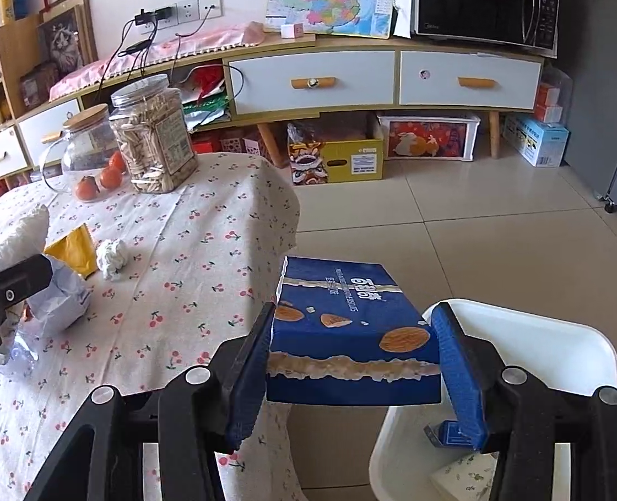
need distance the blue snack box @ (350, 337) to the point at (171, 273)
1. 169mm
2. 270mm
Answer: 2
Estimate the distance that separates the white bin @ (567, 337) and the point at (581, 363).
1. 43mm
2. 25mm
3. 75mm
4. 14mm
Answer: 1
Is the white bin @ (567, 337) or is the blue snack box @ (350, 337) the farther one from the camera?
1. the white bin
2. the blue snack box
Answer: 1
